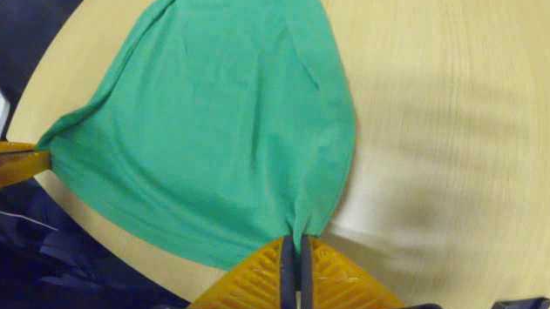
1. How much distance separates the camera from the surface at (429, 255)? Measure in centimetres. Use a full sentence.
The range from the camera to the surface at (429, 255) is 15.3 centimeters.
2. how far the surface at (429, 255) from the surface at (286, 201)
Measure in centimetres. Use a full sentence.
The surface at (286, 201) lies at a distance from the surface at (429, 255) of about 10.6 centimeters.
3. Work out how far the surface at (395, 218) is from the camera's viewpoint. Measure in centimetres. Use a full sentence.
The image puts the surface at (395, 218) at a depth of 16.9 centimeters.
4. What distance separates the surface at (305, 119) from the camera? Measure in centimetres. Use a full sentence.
From where the picture was taken, the surface at (305, 119) is about 20.7 centimeters away.
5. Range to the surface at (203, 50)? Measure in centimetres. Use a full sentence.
From where the picture was taken, the surface at (203, 50) is about 26.9 centimeters away.
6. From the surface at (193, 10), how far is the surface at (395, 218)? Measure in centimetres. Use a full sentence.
From the surface at (193, 10) to the surface at (395, 218) it is 33.8 centimeters.
